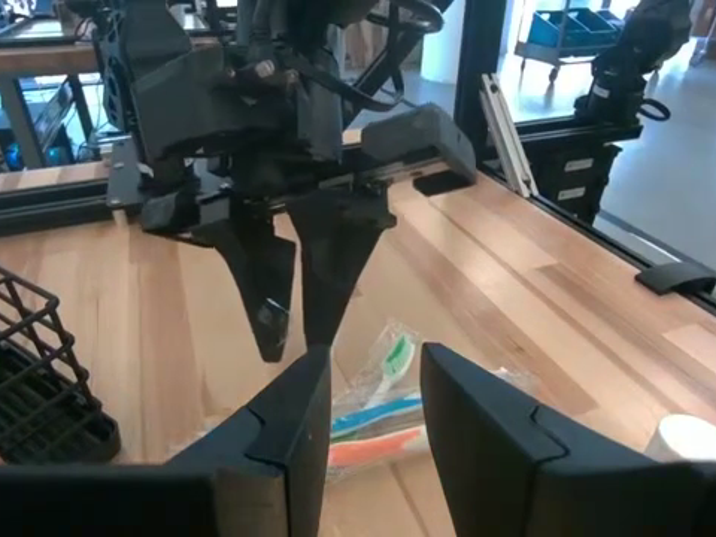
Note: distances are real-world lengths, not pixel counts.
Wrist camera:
straight-line distance the spot at (x=600, y=504) to the spot at (x=504, y=318): 0.320 m
deeper object, the spot at (x=179, y=237) vs the spot at (x=504, y=318): the spot at (x=504, y=318)
viewer distance to the spot at (x=551, y=175): 0.658 m
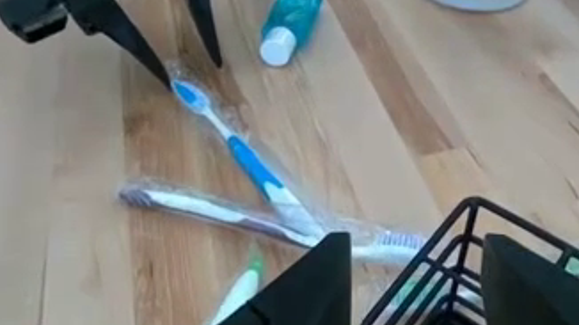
straight-line distance the spot at (x=199, y=279) to the spot at (x=478, y=116): 0.215 m
deeper object, the spot at (x=478, y=116) vs the spot at (x=29, y=279): the spot at (x=478, y=116)
viewer distance to the spot at (x=533, y=18): 0.473 m
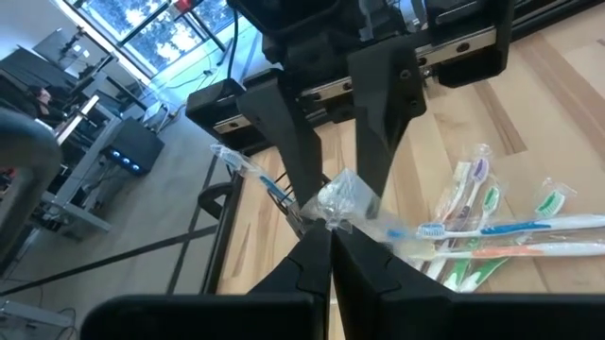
straight-line distance the spot at (x=91, y=118) to the spot at (x=193, y=170): 1.582 m
deeper object, the spot at (x=152, y=75) vs the spot at (x=562, y=264): the spot at (x=152, y=75)
viewer distance to the spot at (x=563, y=192): 0.317 m
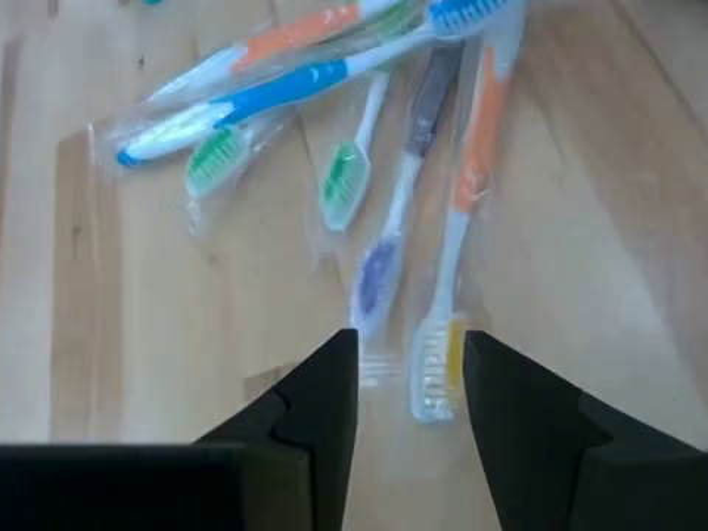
straight-line distance the spot at (x=699, y=124) to the spot at (x=329, y=332): 0.133 m
deeper object, the spot at (x=699, y=124) vs the spot at (x=508, y=58): the spot at (x=508, y=58)
viewer distance to the spot at (x=418, y=142): 0.170 m
